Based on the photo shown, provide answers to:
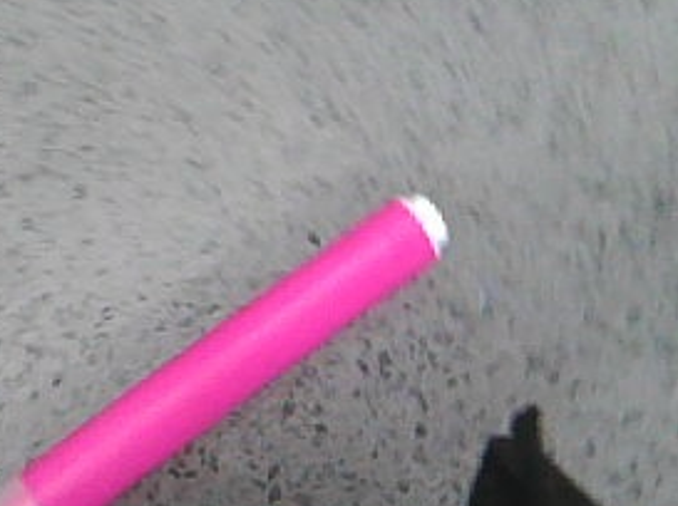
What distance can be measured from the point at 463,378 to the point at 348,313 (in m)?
0.026

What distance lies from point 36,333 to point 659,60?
14.9 cm

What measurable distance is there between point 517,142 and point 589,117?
0.66 inches

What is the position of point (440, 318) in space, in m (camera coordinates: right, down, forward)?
(0.021, 0.013, 0.255)

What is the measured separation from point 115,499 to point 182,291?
0.047m

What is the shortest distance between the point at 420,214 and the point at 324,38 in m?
0.058

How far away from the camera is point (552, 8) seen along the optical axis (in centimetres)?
28.6

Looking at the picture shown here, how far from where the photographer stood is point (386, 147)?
0.272m

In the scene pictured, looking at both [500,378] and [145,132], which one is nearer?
[500,378]

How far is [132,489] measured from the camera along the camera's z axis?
0.790 feet

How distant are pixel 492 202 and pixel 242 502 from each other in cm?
8.3

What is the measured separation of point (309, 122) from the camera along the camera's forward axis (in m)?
0.275

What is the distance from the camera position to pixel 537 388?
249mm

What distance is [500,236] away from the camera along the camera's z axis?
0.861ft

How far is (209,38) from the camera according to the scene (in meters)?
0.284

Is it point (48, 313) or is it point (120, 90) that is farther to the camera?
point (120, 90)

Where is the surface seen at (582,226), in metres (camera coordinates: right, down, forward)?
(0.051, -0.006, 0.263)

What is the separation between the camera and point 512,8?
0.939ft

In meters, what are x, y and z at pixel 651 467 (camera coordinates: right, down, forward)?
(0.058, 0.040, 0.242)

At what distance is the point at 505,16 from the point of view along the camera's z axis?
0.286 m

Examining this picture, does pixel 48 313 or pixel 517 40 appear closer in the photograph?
pixel 48 313
